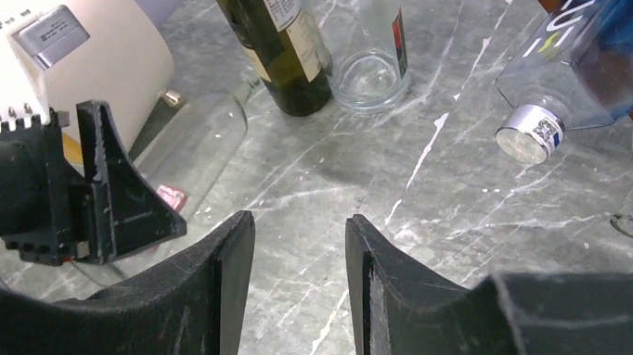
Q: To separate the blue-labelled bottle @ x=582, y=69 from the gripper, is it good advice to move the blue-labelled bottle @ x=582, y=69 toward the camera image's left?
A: no
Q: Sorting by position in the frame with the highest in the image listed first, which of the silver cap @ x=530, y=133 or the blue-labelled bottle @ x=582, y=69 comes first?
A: the blue-labelled bottle
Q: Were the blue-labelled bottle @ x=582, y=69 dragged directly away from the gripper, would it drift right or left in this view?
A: right
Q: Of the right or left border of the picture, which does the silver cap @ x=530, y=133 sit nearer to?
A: right
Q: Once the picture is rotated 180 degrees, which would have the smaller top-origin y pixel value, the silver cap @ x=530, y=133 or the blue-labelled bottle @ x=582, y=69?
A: the silver cap
